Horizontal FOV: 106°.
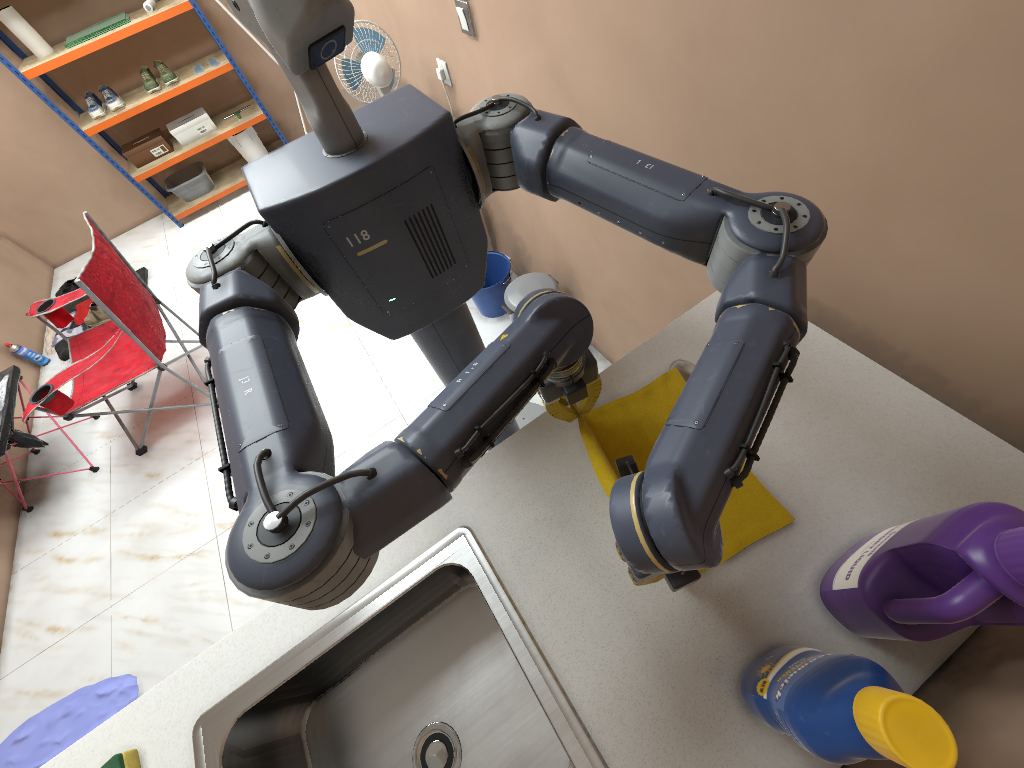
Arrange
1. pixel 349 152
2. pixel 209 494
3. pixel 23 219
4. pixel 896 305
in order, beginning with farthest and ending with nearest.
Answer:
pixel 23 219, pixel 209 494, pixel 896 305, pixel 349 152

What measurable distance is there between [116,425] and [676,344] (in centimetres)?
311.2

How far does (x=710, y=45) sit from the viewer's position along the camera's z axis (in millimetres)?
690

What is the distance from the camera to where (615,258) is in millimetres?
1329

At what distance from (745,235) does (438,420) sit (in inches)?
15.14

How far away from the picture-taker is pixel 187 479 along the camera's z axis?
200.7cm

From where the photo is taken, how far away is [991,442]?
615mm

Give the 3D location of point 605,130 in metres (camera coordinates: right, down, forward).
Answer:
(0.248, -0.672, 1.024)

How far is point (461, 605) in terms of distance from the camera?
79.5cm

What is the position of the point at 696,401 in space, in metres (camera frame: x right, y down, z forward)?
(0.173, 0.016, 0.363)

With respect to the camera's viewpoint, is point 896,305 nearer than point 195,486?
Yes

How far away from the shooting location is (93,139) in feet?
10.15

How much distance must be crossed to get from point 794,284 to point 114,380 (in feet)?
9.28

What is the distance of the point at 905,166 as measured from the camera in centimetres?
56.3

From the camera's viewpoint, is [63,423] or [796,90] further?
[63,423]

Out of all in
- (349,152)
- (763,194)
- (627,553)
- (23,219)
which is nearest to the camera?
(627,553)

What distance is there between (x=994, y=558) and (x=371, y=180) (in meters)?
0.79

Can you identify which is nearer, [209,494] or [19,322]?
[209,494]

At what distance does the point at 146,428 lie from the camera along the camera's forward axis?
208.0cm

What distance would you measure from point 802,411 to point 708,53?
0.67 m

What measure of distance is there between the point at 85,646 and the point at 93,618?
0.11 metres

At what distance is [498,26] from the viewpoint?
114.8cm

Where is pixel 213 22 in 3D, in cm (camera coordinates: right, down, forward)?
(-234.1, -283.6, 303.1)
